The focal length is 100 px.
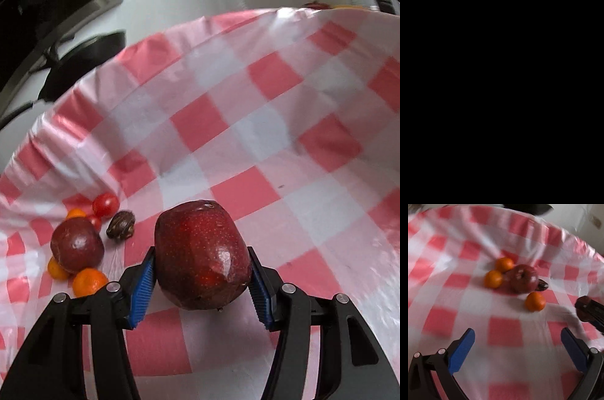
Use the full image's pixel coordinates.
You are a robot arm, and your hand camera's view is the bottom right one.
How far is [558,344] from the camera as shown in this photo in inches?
6.55

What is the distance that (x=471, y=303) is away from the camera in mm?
191

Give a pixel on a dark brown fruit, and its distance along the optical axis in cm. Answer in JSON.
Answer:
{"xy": [541, 286], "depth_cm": 24.4}

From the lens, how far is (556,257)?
0.896 feet

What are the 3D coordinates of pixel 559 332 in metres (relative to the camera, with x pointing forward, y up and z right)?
(0.185, -0.064, 0.106)

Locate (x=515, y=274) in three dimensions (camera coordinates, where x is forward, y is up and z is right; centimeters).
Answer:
(20.9, 5.6, 1.9)

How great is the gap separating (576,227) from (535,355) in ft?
7.766

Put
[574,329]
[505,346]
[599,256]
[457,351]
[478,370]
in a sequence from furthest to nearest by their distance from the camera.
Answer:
1. [599,256]
2. [574,329]
3. [505,346]
4. [478,370]
5. [457,351]

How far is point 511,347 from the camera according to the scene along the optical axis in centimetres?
15.0

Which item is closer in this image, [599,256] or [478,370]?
[478,370]

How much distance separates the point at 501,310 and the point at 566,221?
2.292 metres

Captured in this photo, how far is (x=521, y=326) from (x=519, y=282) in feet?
0.283

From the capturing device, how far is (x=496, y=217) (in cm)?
19.6

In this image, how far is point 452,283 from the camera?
8.41 inches

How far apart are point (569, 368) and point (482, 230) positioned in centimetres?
36.6

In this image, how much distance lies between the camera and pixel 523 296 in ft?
0.768

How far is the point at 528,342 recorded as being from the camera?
0.161 m

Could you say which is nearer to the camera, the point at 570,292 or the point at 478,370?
the point at 478,370
